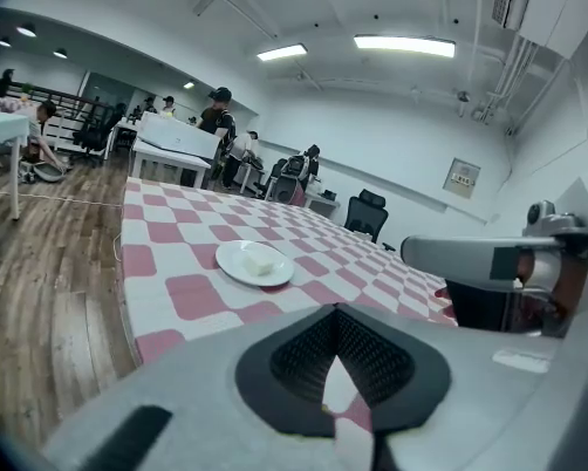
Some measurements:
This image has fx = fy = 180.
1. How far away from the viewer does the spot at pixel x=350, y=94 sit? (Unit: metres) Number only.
2.85
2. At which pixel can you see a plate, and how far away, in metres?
x=254, y=264, 0.33 metres
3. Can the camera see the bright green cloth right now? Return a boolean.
False
